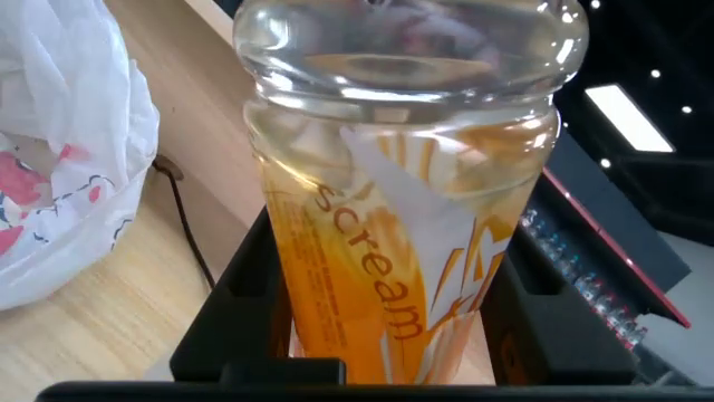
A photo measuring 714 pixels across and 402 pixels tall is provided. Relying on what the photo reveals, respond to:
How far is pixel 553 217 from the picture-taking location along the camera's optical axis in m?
2.13

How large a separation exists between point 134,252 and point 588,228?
7.831 feet

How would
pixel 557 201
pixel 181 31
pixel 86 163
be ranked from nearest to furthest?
pixel 86 163 < pixel 181 31 < pixel 557 201

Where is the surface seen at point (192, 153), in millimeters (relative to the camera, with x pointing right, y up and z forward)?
(-204, 58, 450)

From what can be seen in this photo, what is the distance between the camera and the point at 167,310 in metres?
0.25

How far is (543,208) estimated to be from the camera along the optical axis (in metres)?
2.12

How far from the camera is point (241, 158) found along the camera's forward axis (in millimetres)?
449

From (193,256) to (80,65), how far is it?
0.555 feet

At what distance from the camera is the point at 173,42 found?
42.6cm

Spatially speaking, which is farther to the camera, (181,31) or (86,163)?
(181,31)

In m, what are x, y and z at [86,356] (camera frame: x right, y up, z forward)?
(-0.139, -0.081, 0.184)

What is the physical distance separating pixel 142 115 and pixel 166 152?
0.655ft

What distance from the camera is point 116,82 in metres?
0.26

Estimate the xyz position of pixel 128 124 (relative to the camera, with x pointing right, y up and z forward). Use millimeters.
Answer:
(-162, 54, 256)

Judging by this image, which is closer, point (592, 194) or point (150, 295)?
point (150, 295)

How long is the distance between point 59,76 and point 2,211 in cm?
10.3

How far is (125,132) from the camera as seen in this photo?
253mm

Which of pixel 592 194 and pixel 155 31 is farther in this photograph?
pixel 592 194

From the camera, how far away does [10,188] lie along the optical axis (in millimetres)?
224

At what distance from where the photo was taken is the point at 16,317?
17.3 cm

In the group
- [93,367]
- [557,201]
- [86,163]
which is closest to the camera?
[93,367]

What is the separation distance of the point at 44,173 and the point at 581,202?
2.52 meters

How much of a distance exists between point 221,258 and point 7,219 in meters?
0.17
